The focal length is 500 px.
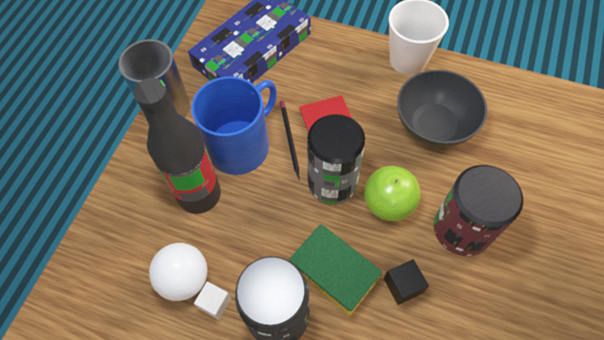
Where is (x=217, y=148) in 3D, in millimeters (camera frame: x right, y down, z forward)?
(-105, -27, 622)

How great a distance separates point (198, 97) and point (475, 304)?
42.0cm

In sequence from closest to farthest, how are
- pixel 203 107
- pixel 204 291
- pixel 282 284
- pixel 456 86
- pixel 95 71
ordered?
pixel 282 284 → pixel 204 291 → pixel 203 107 → pixel 456 86 → pixel 95 71

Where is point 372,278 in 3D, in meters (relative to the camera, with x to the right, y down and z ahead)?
(0.082, 0.126, 0.586)

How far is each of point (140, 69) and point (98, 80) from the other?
1.12 meters

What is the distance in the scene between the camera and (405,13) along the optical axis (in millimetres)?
727

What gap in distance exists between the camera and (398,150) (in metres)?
0.70

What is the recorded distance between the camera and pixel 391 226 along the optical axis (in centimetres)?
64.6

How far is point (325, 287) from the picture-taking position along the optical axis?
58.2 cm

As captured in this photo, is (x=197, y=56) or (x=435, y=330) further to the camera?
(x=197, y=56)

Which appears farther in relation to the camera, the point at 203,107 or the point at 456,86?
the point at 456,86

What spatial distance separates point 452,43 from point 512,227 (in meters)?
1.24

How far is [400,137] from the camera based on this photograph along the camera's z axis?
0.71m

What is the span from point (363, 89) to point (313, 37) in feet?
0.41

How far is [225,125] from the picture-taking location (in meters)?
0.72

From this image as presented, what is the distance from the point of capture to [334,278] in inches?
23.10

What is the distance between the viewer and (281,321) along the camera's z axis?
1.554ft

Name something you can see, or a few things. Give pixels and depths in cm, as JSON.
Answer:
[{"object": "can", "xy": [334, 158], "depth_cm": 55.4}, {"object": "bottle", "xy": [178, 149], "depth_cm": 52.4}, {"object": "box", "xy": [251, 39], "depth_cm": 74.4}, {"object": "block", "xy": [213, 300], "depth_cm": 57.7}]
